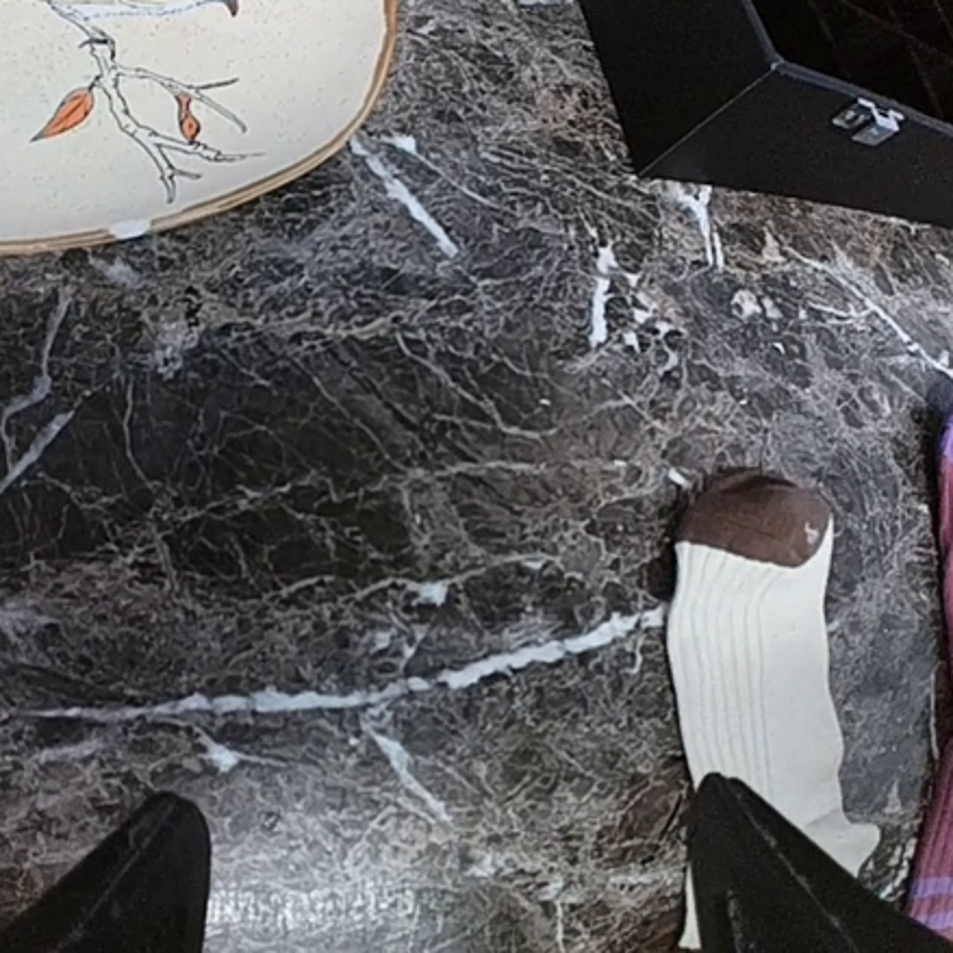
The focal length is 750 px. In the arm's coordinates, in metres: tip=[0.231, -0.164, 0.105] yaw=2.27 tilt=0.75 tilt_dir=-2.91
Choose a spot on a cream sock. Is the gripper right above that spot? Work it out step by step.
Cream sock: pixel (747, 632)
Where the gripper would land: (294, 725)
Error right in the picture ≈ 0.153 m
Error up in the picture ≈ 0.017 m
Picture right, in the arm's axes = (cos(yaw), sin(yaw)) = (cos(2.27), sin(2.27)) = (-0.644, 0.765)
Picture up, in the arm's axes = (-sin(yaw), cos(yaw)) = (-0.765, -0.644)
Move = error right × picture right + error up × picture up = 0.153 × (-0.644, 0.765) + 0.017 × (-0.765, -0.644) = (-0.112, 0.106) m
Target = tip + move = (0.231, -0.164) + (-0.112, 0.106) = (0.119, -0.058) m
Distance to move = √((-0.112)² + 0.106²) = 0.154 m
Lined up (within 0.02 m)? 0.154 ≥ 0.02, so no
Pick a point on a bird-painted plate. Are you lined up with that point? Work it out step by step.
Bird-painted plate: pixel (1, 83)
Where the gripper would land: (294, 725)
Error right in the picture ≈ -0.097 m
Error up in the picture ≈ 0.168 m
Picture right, in the arm's axes = (cos(yaw), sin(yaw)) = (cos(2.27), sin(2.27)) = (-0.644, 0.765)
Picture up, in the arm's axes = (-sin(yaw), cos(yaw)) = (-0.765, -0.644)
Move = error right × picture right + error up × picture up = -0.097 × (-0.644, 0.765) + 0.168 × (-0.765, -0.644) = (-0.066, -0.182) m
Target = tip + move = (0.231, -0.164) + (-0.066, -0.182) = (0.165, -0.346) m
Distance to move = √((-0.066)² + (-0.182)²) = 0.194 m
Lined up (within 0.02 m)? 0.194 ≥ 0.02, so no
